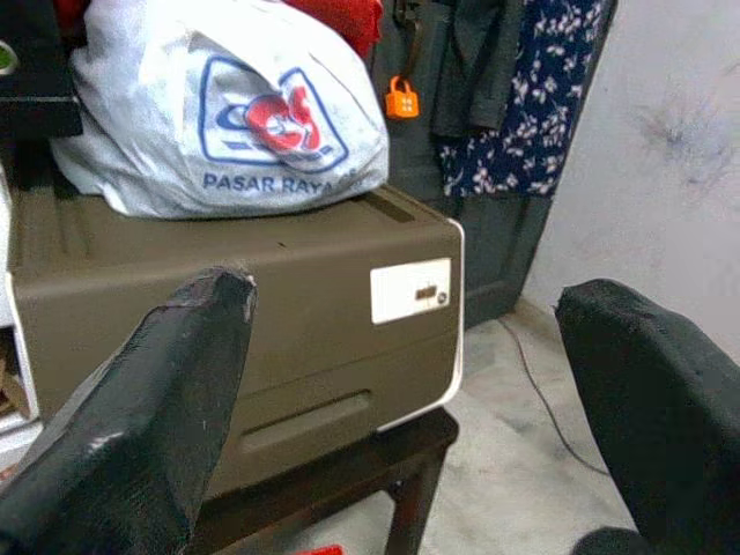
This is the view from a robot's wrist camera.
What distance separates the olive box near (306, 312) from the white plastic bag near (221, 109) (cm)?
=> 20.1
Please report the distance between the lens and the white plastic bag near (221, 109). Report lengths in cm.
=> 41.9
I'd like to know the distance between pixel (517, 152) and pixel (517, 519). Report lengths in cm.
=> 83.7
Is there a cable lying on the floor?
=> Yes.
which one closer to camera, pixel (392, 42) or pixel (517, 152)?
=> pixel (392, 42)
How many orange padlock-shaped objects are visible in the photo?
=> One.
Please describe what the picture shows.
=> Between two black gripper fingers, a white plastic bag with printed lettering rests on a large brownish appliance-like box supported by a dark wooden stand, with hanging clothes and a pale wall in the background.
